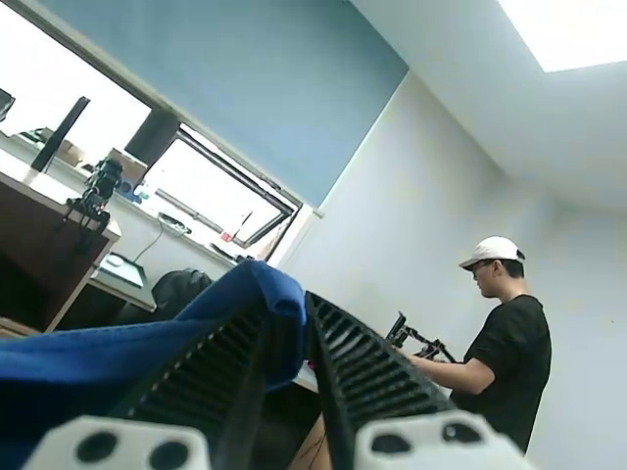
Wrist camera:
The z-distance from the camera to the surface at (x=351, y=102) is 2525 millimetres.
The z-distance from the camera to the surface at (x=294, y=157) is 2445 millimetres.
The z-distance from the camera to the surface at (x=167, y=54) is 2049 millimetres.
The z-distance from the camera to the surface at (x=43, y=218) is 1268 millimetres.
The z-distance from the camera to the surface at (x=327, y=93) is 2446 millimetres.
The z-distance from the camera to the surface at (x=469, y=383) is 1483 millimetres.
